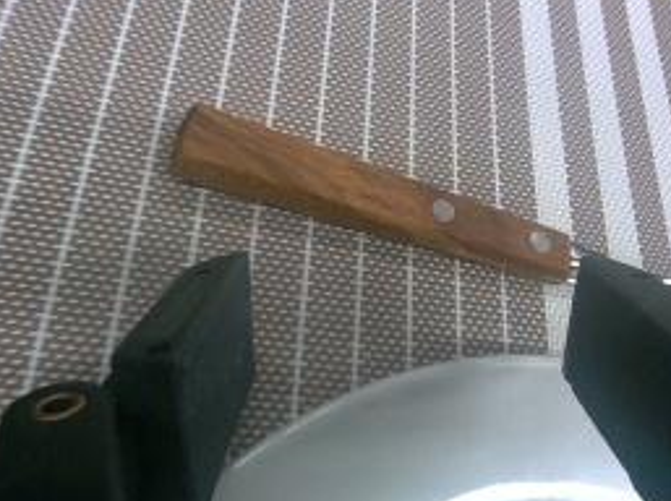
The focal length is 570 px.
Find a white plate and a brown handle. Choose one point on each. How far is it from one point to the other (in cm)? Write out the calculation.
White plate: pixel (442, 486), depth ≈ 11.5 cm
Brown handle: pixel (238, 157), depth ≈ 12.4 cm
Difference in the image plane ≈ 8.1 cm
Depth difference = 12.4 − 11.5 = 0.9 cm
Straight-line distance = √(difference in the image plane² + depth difference²) = √(8.1² + 0.9²) = 8.1 cm
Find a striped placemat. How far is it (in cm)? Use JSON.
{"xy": [604, 97], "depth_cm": 18.4}
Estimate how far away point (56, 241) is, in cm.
12.0
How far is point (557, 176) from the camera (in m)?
0.166
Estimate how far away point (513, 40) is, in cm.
18.2
